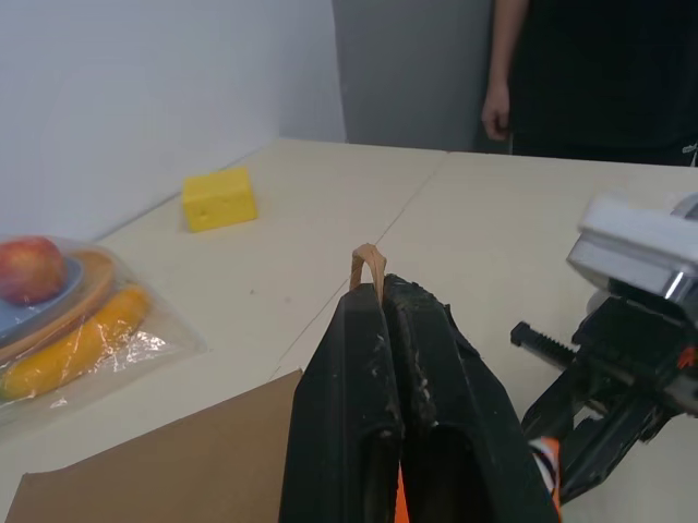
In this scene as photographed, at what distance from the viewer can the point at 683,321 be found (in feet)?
0.54

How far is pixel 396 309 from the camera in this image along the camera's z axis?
0.253ft

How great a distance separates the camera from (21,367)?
374mm

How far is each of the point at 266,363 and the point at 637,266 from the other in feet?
1.05

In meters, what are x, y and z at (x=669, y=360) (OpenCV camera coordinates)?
(0.127, 0.039, 0.169)

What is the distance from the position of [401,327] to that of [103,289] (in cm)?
44.9

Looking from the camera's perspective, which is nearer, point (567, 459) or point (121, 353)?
point (567, 459)

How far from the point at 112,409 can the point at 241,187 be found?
0.36 meters

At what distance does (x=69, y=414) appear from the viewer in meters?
0.37

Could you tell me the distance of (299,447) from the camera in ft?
0.19

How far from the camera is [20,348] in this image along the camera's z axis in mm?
372

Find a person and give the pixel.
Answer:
(594,75)

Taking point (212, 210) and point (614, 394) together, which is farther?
point (212, 210)

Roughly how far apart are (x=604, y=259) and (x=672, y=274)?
21 millimetres

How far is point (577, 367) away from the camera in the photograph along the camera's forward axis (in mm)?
202

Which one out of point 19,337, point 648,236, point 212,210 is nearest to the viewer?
point 648,236

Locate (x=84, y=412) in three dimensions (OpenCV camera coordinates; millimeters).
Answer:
(-233, 132, 371)

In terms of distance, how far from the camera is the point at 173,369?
1.320 ft
